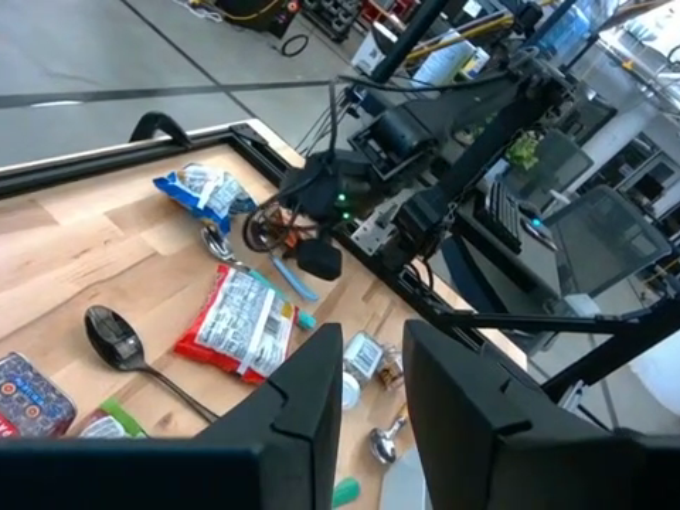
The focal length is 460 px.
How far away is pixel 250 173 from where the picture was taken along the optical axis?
2.625ft

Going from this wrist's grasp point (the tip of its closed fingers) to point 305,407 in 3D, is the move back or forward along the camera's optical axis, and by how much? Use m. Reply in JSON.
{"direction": "back", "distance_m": 0.044}

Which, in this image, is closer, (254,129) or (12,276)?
(12,276)

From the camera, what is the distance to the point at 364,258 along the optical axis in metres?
0.812

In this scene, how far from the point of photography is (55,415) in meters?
0.306

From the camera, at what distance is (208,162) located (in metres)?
0.742

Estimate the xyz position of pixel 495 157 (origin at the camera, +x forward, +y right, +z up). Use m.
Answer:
(0.689, 0.231, 0.145)

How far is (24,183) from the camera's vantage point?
0.470 m

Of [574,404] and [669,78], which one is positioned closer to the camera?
[574,404]

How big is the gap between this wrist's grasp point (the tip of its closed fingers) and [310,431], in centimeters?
5.2

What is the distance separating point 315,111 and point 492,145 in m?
3.626

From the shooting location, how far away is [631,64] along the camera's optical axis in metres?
4.422

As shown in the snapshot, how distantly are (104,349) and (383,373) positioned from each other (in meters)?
0.350

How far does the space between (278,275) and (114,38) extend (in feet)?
9.367

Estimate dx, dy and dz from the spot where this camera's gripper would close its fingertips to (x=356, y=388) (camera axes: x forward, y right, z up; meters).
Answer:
(0.407, 0.010, -0.131)

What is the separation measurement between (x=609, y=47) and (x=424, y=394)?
5505 millimetres

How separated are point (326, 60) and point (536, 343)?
4.575m

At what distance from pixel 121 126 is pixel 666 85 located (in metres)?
4.729

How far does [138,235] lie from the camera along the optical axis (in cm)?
53.4

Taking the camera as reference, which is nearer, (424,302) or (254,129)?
(424,302)

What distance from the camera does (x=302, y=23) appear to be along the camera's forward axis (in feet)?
18.956

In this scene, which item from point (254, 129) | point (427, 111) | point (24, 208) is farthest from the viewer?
point (254, 129)

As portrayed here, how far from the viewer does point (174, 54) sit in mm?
3170

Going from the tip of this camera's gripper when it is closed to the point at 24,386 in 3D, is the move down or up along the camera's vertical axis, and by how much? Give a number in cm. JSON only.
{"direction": "down", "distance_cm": 7.0}

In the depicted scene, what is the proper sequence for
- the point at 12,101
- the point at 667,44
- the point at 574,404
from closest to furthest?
the point at 574,404, the point at 12,101, the point at 667,44

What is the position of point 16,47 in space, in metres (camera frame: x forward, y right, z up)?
(2.146, -1.546, 0.991)

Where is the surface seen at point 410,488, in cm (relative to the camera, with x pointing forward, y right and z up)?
(48.8, 7.5, -25.0)
